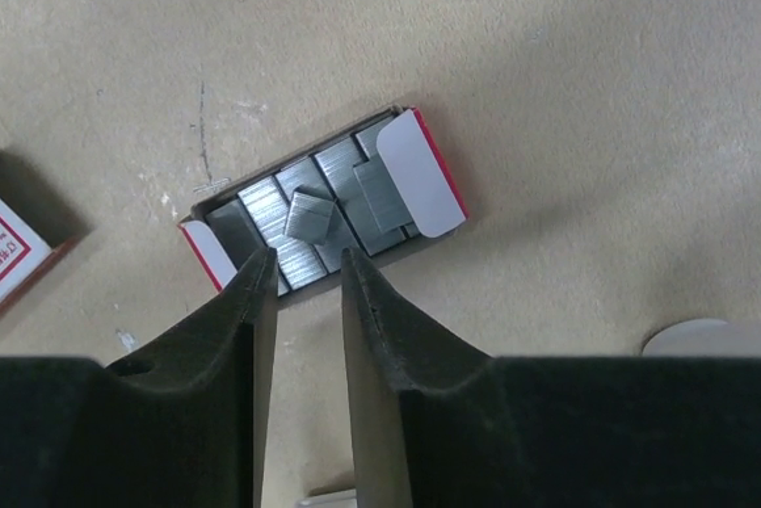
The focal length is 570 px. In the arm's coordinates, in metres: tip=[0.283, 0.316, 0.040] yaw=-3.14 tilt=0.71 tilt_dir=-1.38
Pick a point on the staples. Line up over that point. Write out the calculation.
Staples: pixel (339, 177)
Spot straight below the gripper: (318, 244)
Error right in the picture: about 0.006 m
Error up in the picture: about 0.019 m
Picture right, in the arm's axes = (cos(yaw), sin(yaw)) = (cos(-3.14), sin(-3.14)) = (-1.000, -0.002)
Picture up, in the arm's axes = (-sin(yaw), cos(yaw)) = (0.002, -1.000)
Move = error right * picture right + error up * picture up = 0.006 * (-1.000, -0.002) + 0.019 * (0.002, -1.000) = (-0.006, -0.019) m
Target = tip + move = (0.283, 0.316) + (-0.006, -0.019) = (0.277, 0.297) m
Distance to move = sqrt((-0.006)^2 + (-0.019)^2) = 0.01992 m
Lined up to begin with (within 0.02 m)? 0.01992 < 0.02, so yes
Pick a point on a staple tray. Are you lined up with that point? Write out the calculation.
Staple tray: pixel (415, 177)
Spot straight below the gripper: (318, 244)
Error right in the picture: about 0.027 m
Error up in the picture: about 0.021 m
Picture right, in the arm's axes = (cos(yaw), sin(yaw)) = (cos(-3.14), sin(-3.14)) = (-1.000, -0.002)
Picture up, in the arm's axes = (-sin(yaw), cos(yaw)) = (0.002, -1.000)
Move = error right * picture right + error up * picture up = 0.027 * (-1.000, -0.002) + 0.021 * (0.002, -1.000) = (-0.027, -0.021) m
Target = tip + move = (0.283, 0.316) + (-0.027, -0.021) = (0.256, 0.295) m
Distance to move = sqrt((-0.027)^2 + (-0.021)^2) = 0.034 m
Lined up (within 0.02 m)? 0.034 >= 0.02, so no
